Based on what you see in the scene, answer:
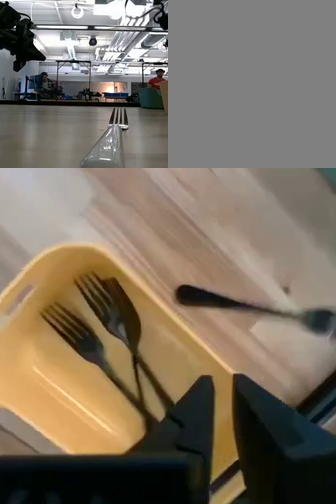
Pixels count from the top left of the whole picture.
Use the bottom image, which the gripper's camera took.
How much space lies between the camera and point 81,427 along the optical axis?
28.7 centimetres

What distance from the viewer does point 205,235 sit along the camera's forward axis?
10.21 inches

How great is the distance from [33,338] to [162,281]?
122mm

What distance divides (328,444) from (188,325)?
0.22 m

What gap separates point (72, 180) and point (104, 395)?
0.18 meters

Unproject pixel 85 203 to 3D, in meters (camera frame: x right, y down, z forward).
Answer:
(-0.065, -0.107, 0.255)

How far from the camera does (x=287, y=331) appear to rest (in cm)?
27.6

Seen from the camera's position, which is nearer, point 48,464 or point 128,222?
point 48,464

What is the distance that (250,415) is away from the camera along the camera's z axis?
0.08 meters

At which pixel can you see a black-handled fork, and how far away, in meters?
(259,308), 0.272 meters

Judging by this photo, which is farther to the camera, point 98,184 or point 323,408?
point 323,408

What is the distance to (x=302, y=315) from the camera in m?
0.27

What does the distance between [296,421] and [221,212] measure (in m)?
0.22

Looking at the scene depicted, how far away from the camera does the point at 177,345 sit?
27.8cm

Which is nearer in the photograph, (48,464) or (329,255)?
(48,464)

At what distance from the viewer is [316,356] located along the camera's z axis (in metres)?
0.28

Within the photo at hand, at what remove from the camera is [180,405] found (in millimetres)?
80

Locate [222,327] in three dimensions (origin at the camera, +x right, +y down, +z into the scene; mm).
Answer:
(49, -8, 276)
